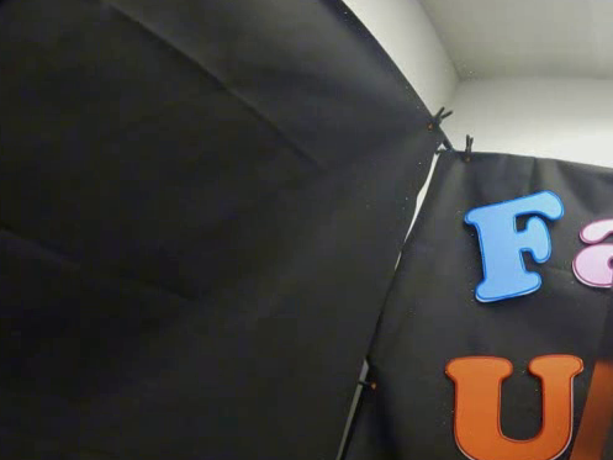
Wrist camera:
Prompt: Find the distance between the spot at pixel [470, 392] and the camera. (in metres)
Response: 0.780 metres

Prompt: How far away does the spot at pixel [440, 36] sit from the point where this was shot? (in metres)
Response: 1.979 metres

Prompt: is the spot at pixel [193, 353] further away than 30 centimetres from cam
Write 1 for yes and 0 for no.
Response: 1

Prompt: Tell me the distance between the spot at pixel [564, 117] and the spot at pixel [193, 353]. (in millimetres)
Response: 2012 millimetres

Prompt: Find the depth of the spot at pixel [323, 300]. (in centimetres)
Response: 85.1 centimetres

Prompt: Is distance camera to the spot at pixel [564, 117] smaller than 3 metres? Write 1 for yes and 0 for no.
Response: 1

